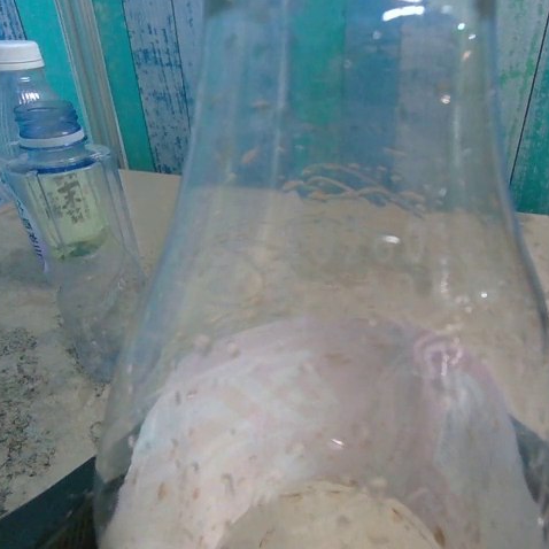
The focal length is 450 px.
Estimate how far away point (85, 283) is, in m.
0.26
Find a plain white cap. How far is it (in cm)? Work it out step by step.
Position in the image: (1, 55)
Edge pixels: (9, 40), (11, 70)
Apparent size = sqrt((11 - 9)**2 + (70 - 40)**2) = 30 px
Real size ~ 2.1 cm
Depth = focal length * real size / apparent size = 450 * 2.1 / 30 = 31.5 cm
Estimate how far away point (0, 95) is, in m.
0.34
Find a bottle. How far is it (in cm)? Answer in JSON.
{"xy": [64, 178], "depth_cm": 23.3}
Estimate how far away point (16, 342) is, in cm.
34.6
